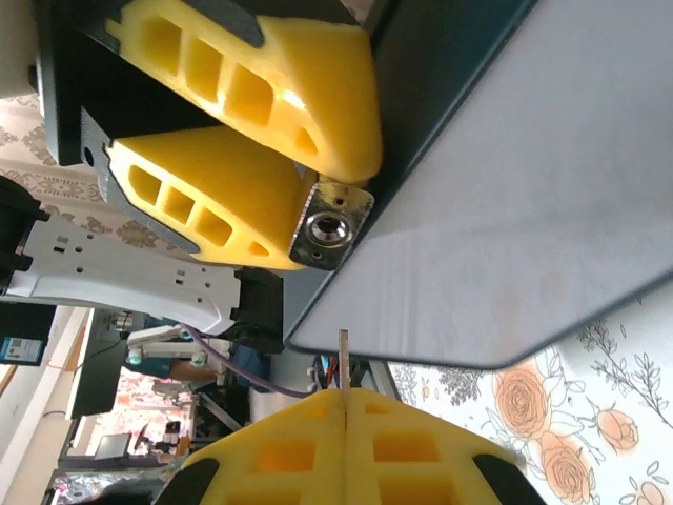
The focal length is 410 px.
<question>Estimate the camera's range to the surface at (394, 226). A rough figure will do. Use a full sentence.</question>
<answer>The photo places the surface at (394, 226) at a depth of 5 inches.</answer>
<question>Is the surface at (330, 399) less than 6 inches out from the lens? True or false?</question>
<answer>true</answer>
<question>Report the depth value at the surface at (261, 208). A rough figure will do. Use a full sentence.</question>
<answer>The estimated depth of the surface at (261, 208) from the camera is 5 inches.</answer>
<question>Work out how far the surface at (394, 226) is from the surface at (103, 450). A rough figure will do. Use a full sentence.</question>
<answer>The Euclidean distance from the surface at (394, 226) to the surface at (103, 450) measures 157 inches.</answer>
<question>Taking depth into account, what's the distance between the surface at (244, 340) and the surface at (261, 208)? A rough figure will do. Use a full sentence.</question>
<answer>Between the surface at (244, 340) and the surface at (261, 208), the distance is 14 inches.</answer>
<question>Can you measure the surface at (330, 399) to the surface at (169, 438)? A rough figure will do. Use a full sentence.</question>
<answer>Going straight from the surface at (330, 399) to the surface at (169, 438) covers 159 inches.</answer>
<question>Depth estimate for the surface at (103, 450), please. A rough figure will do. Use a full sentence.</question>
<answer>The distance between the camera and the surface at (103, 450) comes out to 127 inches.</answer>
